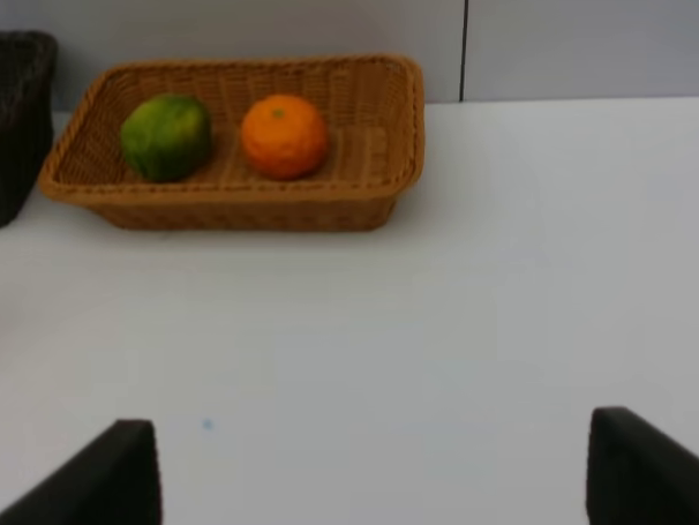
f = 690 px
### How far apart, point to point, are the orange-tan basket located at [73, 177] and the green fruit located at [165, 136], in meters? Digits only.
0.080

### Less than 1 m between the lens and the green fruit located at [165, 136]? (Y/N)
Y

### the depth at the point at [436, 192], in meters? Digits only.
0.593

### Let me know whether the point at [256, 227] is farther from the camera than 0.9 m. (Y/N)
N

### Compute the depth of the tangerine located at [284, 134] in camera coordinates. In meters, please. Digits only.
0.566

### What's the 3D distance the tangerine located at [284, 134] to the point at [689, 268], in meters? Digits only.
0.323

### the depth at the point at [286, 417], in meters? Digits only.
0.442

